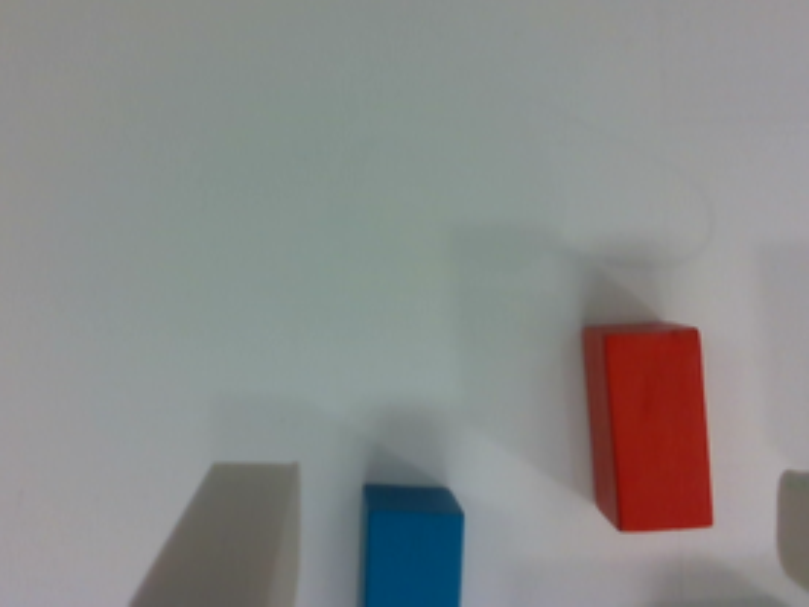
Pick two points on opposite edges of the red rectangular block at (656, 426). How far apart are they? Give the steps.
Actual span ≈ 3.5 cm
Edges: (590, 432), (704, 422)
Span in pixels = √((704 − 590)² + (432 − 422)²) = 114 px
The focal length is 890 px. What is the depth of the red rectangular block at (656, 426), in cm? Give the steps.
Distance from the camera = focal length × actual span ÷ span in pixels = 890 × 3.5 ÷ 114 = 27.3 cm
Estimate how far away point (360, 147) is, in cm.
29.2
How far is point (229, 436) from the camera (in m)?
0.296
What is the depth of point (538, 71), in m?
0.291
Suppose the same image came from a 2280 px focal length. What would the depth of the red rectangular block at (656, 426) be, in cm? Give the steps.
Distance from the camera = focal length × actual span ÷ span in pixels = 2280 × 3.5 ÷ 114 = 70.0 cm
